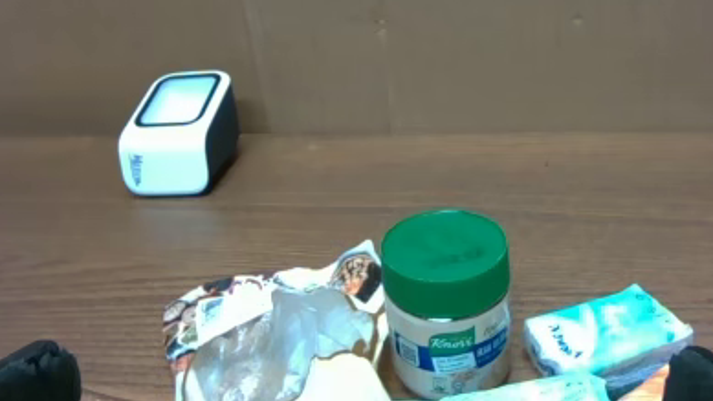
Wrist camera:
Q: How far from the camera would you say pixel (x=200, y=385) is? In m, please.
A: Approx. 0.330 meters
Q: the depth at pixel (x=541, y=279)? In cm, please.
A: Approx. 40.0 centimeters
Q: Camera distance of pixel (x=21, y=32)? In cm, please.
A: Approx. 74.9 centimeters
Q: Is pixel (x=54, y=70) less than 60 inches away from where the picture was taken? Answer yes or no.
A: Yes
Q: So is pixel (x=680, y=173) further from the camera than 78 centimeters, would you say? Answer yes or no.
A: No
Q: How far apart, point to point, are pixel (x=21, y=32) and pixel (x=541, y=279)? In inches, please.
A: Approx. 27.6 inches
